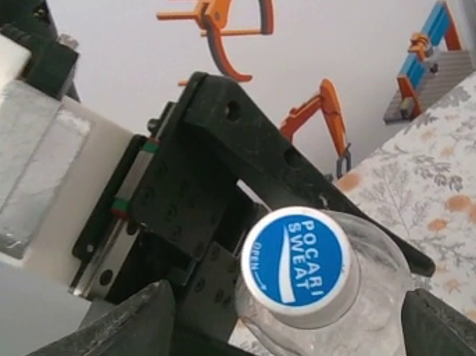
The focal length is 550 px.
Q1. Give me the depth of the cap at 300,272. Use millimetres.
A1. 142

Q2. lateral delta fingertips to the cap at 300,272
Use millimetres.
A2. right by 4

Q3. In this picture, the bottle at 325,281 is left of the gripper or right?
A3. right

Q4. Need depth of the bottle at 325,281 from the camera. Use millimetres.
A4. 141

